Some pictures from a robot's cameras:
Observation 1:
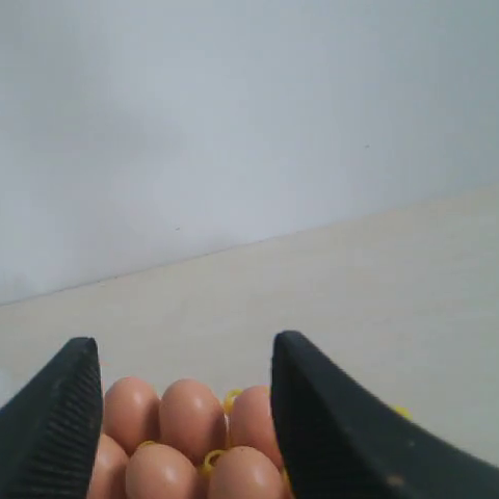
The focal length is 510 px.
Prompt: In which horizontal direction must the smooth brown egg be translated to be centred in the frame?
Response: Right

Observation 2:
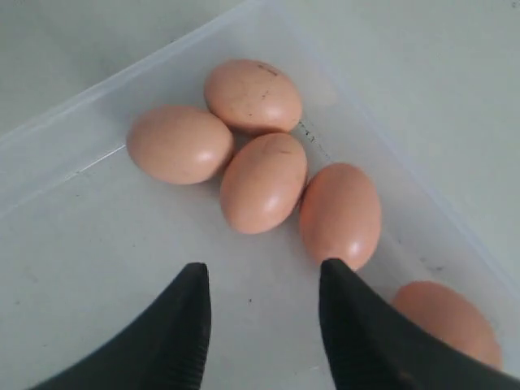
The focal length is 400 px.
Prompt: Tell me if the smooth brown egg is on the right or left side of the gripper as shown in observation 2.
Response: Right

